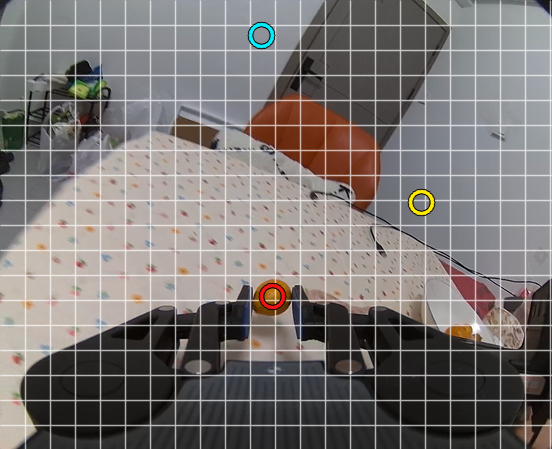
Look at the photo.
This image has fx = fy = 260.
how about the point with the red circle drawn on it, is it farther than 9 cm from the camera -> Yes
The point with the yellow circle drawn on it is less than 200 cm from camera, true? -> Yes
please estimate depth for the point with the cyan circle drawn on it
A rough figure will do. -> I'd estimate 119 cm.
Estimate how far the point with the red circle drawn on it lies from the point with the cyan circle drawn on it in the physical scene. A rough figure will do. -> My estimate is 159 cm.
